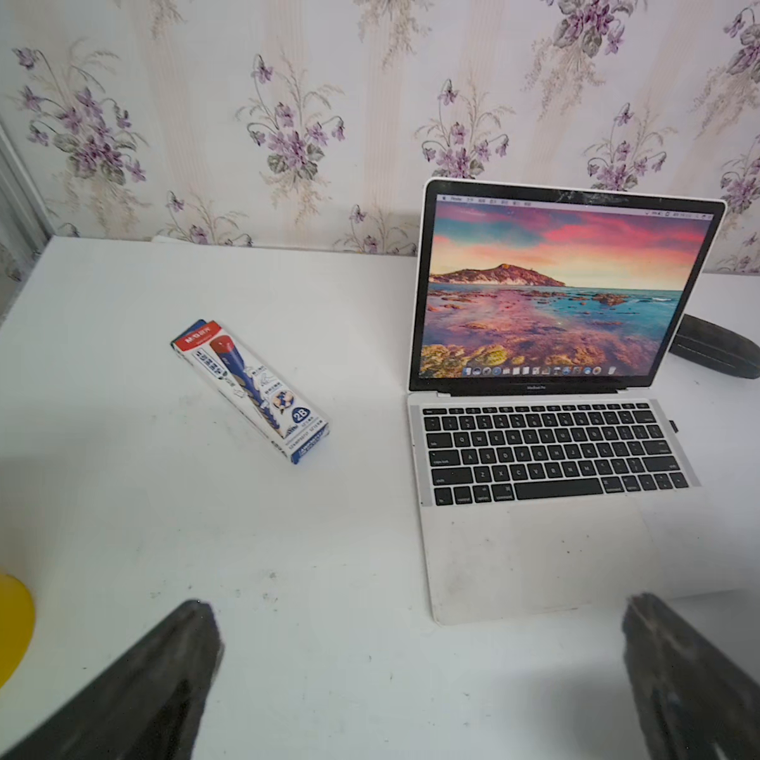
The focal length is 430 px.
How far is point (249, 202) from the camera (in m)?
0.57
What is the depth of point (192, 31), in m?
0.44
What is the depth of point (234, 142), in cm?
51.6
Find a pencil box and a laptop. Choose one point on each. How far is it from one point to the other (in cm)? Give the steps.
Pencil box: pixel (263, 397), depth ≈ 42.8 cm
Laptop: pixel (567, 510), depth ≈ 41.4 cm
Offset across the image ≈ 31.7 cm
Depth offset = 42.8 - 41.4 = 1.4 cm
Total distance = √(offset across the image² + depth offset²) = √(31.7² + 1.4²) = 31.7 cm
